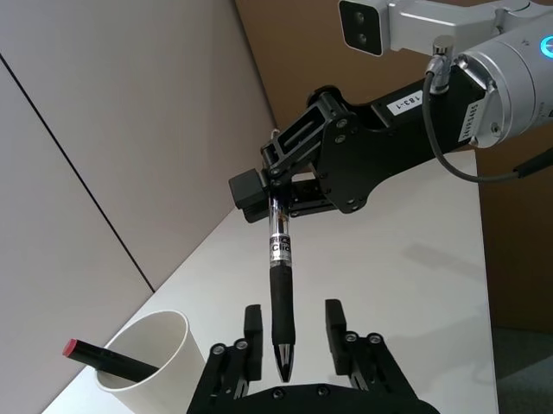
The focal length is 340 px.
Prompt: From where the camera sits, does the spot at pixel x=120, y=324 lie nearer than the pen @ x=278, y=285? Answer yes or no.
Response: No.

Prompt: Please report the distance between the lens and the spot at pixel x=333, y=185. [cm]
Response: Roughly 20.4 cm.

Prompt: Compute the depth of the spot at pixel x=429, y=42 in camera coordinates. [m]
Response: Roughly 0.241 m.

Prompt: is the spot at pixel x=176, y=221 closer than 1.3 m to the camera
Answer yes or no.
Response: Yes.

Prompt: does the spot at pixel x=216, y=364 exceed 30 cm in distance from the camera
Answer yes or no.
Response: No.

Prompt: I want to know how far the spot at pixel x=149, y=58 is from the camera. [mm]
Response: Roughly 591 mm.

